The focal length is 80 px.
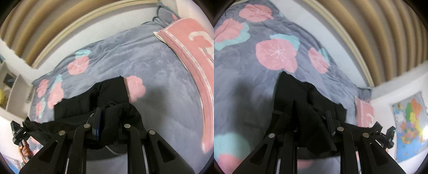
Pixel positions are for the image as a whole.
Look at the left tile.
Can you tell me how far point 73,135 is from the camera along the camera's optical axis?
0.221 ft

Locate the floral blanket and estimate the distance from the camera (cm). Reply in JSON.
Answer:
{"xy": [154, 69], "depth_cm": 33.0}

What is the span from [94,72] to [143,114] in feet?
1.17

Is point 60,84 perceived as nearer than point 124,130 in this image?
No

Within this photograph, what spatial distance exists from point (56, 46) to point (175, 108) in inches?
36.54

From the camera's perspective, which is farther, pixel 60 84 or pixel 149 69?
pixel 60 84

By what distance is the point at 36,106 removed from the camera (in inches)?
28.03

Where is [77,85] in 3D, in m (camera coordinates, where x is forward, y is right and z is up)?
(0.506, -0.185, 0.022)

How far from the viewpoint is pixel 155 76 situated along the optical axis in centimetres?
31.6

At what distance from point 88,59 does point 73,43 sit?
0.24 m

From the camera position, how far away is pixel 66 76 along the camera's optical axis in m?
0.60

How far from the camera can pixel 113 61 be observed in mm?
450

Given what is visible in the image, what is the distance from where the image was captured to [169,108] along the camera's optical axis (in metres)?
0.24

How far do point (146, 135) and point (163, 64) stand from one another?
1.243 feet

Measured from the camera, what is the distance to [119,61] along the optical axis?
1.420ft

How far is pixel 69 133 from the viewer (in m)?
0.07

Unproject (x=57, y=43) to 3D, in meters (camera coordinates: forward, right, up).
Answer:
(0.554, -0.434, 0.405)

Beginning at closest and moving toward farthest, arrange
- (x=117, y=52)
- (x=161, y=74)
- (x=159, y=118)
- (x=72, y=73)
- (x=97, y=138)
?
(x=97, y=138)
(x=159, y=118)
(x=161, y=74)
(x=117, y=52)
(x=72, y=73)
